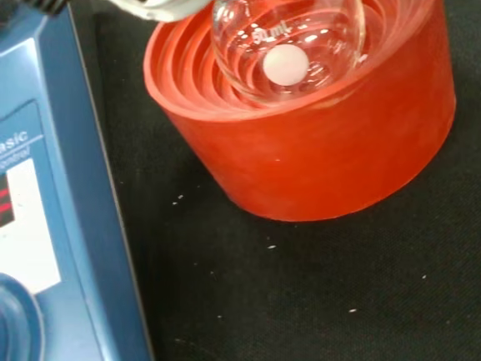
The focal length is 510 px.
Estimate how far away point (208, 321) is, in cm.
15.4
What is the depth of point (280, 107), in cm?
12.7
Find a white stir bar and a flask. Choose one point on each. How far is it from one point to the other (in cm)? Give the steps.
White stir bar: pixel (285, 64), depth ≈ 14.6 cm
Flask: pixel (288, 23), depth ≈ 14.7 cm
Gap across the image ≈ 1.2 cm
Depth gap = 14.7 − 14.6 = 0.1 cm
Total distance = √(gap across the image² + depth gap²) = √(1.2² + 0.1²) = 1.2 cm
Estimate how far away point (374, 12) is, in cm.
16.3
